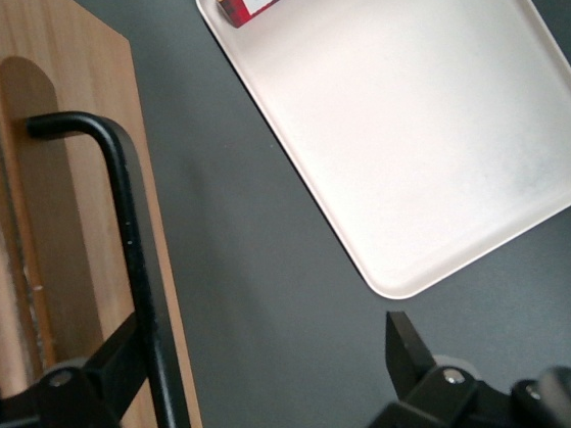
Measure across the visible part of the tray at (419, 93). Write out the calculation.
Real size ≈ 26.8 cm
Edges: (287, 151), (532, 5)
Size in pixels = sqrt((532 - 287)^2 + (151 - 5)^2) = 285 px
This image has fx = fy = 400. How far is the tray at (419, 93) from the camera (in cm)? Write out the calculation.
Distance = focal length * real size / size in pixels = 400 * 26.8 / 285 = 37.6 cm
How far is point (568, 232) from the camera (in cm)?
38.2
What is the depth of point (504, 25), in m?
0.374
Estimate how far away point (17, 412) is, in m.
0.096
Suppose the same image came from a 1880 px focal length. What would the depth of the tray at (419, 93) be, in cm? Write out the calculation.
Distance = focal length * real size / size in pixels = 1880 * 26.8 / 285 = 176.8 cm
